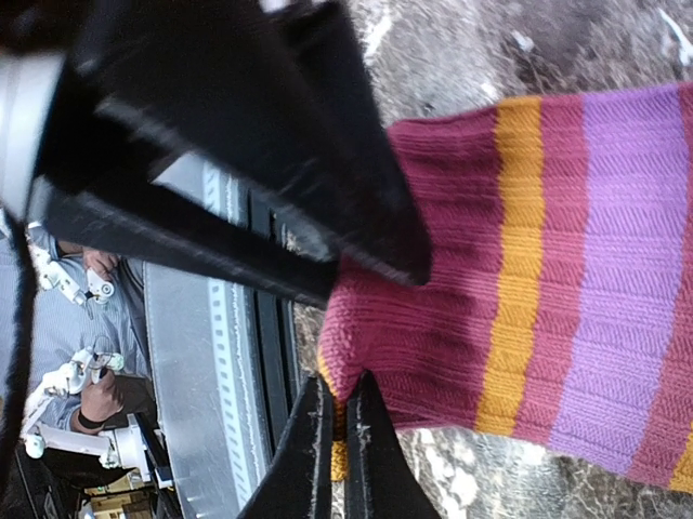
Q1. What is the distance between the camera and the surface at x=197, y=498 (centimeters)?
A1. The depth is 40.9 cm.

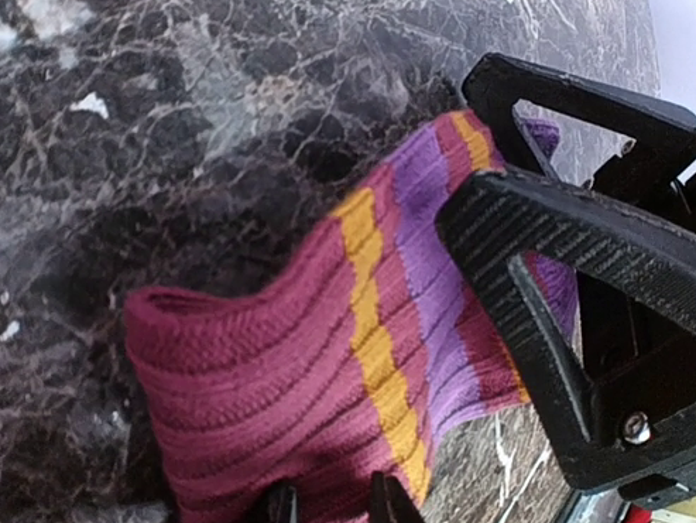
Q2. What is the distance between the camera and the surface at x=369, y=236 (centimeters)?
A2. The depth is 9.0 cm.

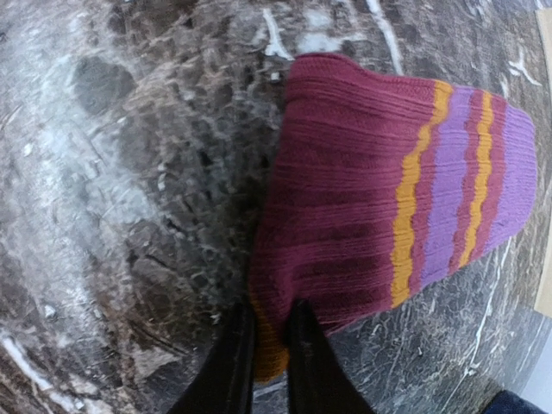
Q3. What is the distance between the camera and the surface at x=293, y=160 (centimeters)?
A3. The depth is 7.5 cm.

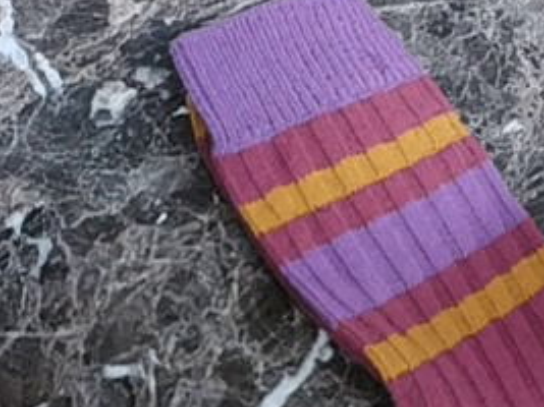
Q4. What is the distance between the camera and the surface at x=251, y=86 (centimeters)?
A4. The depth is 20.3 cm.

